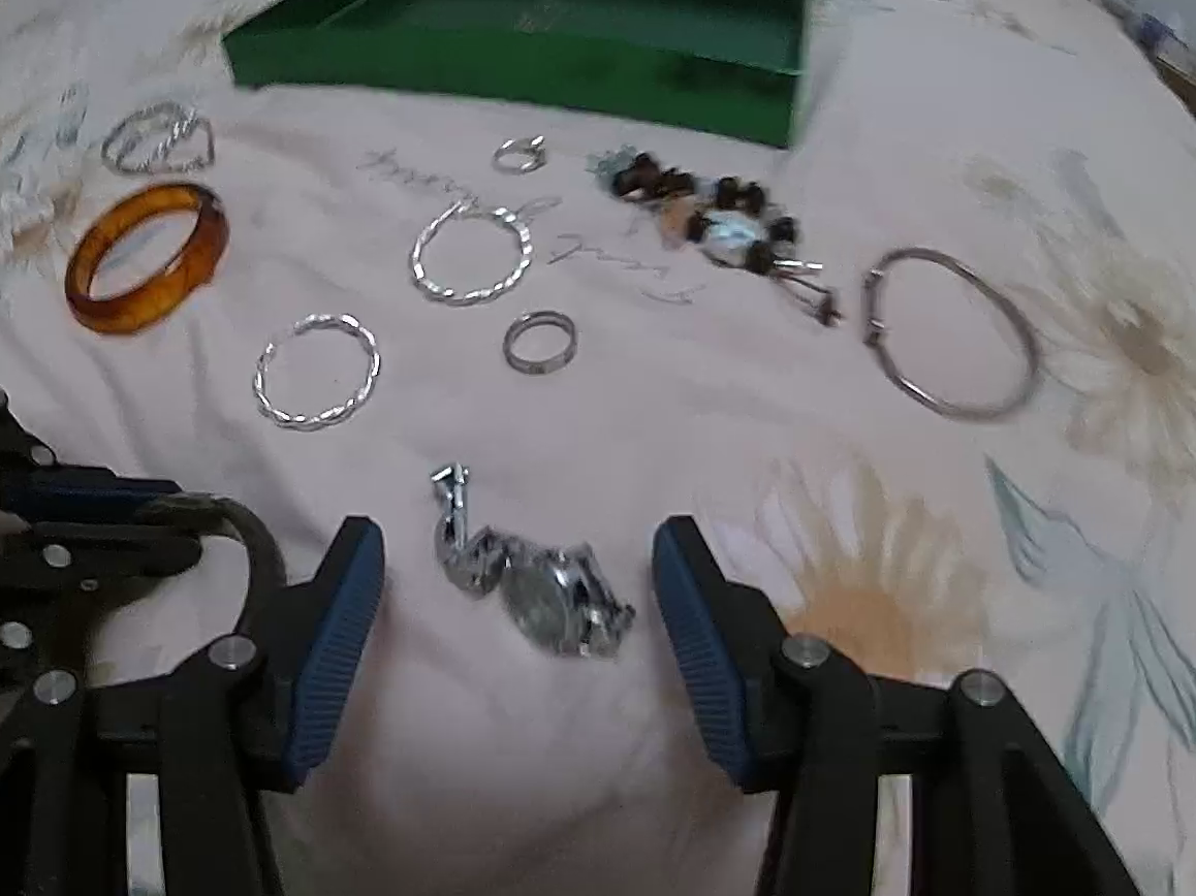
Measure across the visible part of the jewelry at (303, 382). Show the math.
Physical span ~ 3.9 cm
Edges: (262, 412), (373, 334)
Span in the image = sqrt((373 - 262)**2 + (412 - 334)**2) = 136 px
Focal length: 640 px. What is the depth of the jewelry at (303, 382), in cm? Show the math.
Distance = focal length * physical span / span in the image = 640 * 3.9 / 136 = 18.4 cm
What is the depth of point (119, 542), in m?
0.130
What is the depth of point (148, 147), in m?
0.274
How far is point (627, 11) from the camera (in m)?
0.326
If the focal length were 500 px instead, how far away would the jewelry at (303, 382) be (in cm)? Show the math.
Distance = focal length * physical span / span in the image = 500 * 3.9 / 136 = 14.3 cm
